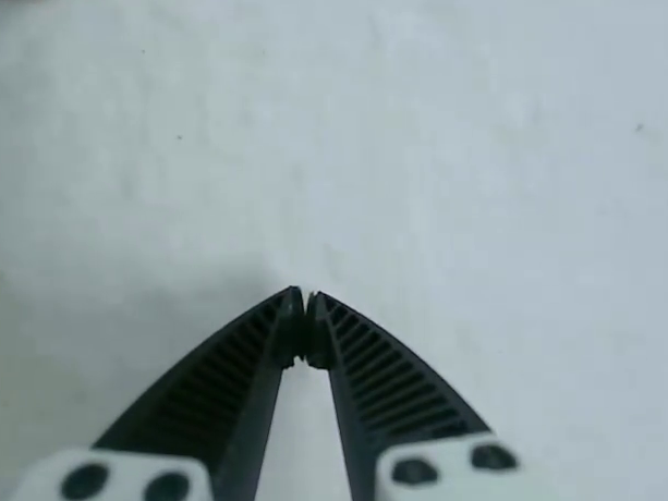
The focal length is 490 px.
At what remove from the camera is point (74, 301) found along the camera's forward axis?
0.155 meters

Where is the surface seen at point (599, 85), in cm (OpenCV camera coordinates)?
(10.6, -6.6, 19.6)

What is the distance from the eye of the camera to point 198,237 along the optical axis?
16.3 cm

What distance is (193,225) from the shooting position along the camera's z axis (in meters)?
0.164

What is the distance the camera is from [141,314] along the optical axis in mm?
157

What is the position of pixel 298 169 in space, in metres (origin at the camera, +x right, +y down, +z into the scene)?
(-0.013, -0.029, 0.172)

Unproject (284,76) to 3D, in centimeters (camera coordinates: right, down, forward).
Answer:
(-1.7, -6.2, 17.6)

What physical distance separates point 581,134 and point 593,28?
46 millimetres

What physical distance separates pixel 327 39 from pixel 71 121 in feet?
0.302

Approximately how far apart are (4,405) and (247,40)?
0.462ft

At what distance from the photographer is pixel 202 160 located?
16.7 cm

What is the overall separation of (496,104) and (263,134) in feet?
0.295

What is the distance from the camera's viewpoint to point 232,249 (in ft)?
0.541

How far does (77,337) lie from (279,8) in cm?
13.1

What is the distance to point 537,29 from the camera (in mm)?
194

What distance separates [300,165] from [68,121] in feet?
0.250

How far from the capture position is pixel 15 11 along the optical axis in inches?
6.40

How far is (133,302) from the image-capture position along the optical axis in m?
0.157
